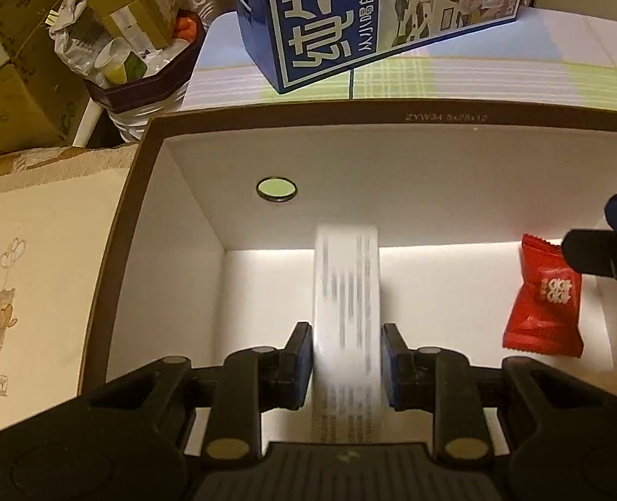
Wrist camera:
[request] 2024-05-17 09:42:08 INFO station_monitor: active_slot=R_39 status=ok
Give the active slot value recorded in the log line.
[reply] R_39
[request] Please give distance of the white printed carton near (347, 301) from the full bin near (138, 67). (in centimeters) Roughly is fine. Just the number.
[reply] 80
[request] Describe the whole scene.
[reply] A black two-fingered gripper is closed around or positioned on either side of a narrow white printed carton, above a white-lined box with a brown rim. A small red packet lies on the right side of the box. Behind the box are a checked cloth, a blue package with white lettering and a bin full of rubbish.
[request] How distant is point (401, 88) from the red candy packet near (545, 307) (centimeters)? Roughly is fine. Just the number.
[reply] 21
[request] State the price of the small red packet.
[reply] The photo doesn't show what the red packet costs, so I can't tell.
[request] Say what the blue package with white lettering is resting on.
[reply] A checked cloth
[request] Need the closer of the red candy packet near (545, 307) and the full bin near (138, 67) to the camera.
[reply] red candy packet
